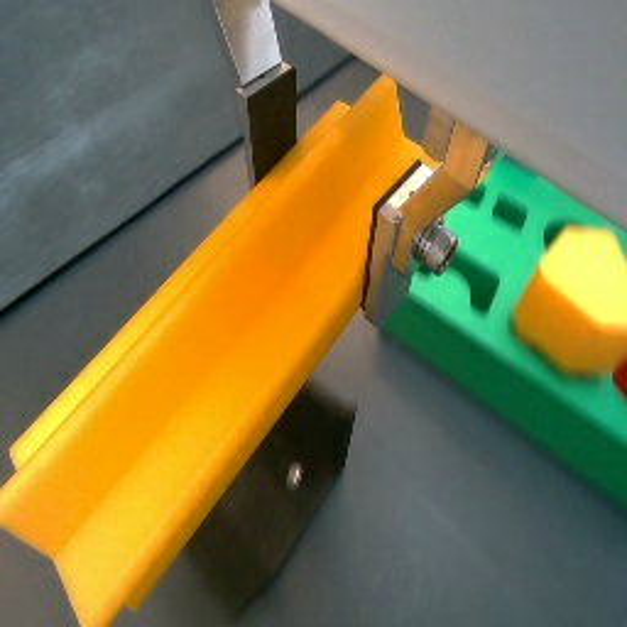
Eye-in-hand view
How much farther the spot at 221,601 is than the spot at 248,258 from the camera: 0.08 m.
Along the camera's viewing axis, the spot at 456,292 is 0.30 m out.
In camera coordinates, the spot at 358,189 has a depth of 0.15 m.
